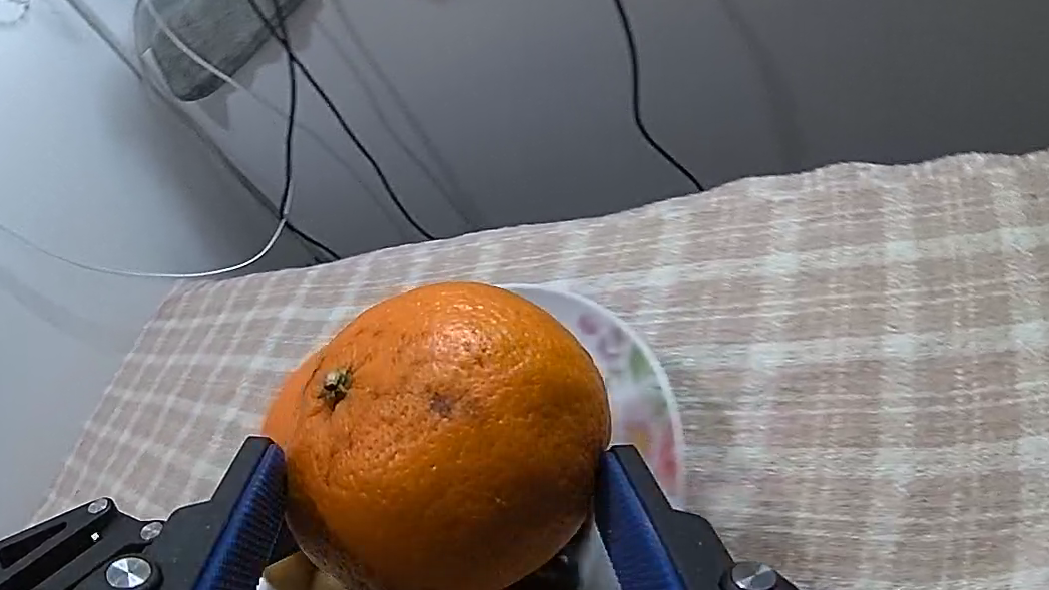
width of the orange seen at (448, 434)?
2.7 inches
